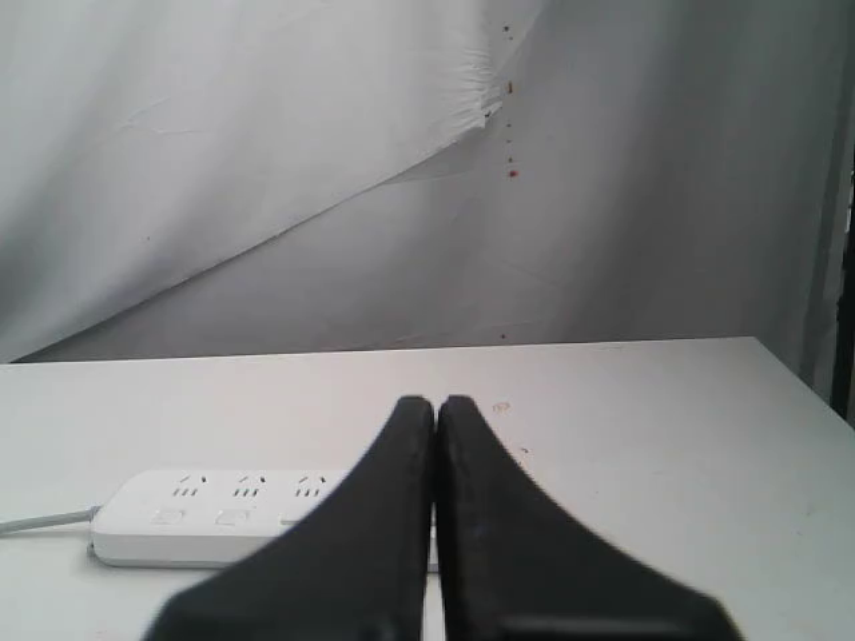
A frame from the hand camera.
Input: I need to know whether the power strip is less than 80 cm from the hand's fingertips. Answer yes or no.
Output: yes
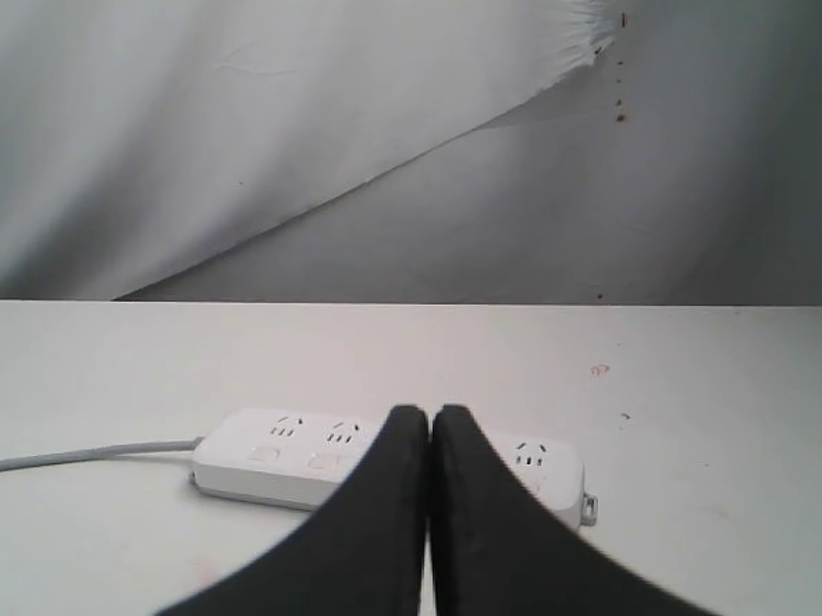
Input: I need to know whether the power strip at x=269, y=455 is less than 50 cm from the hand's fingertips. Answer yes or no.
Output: yes
